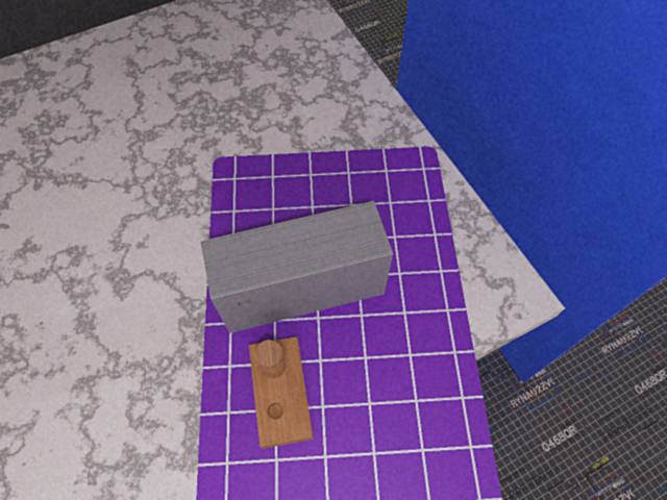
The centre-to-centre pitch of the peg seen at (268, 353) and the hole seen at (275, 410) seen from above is 46 mm.
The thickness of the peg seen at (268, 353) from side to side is 26 mm.
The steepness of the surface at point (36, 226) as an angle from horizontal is 0°.
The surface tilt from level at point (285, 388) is 0°.
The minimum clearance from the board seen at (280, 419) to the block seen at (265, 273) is 24 mm.
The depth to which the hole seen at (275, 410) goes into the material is 9 mm.
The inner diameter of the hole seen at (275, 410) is 16 mm.
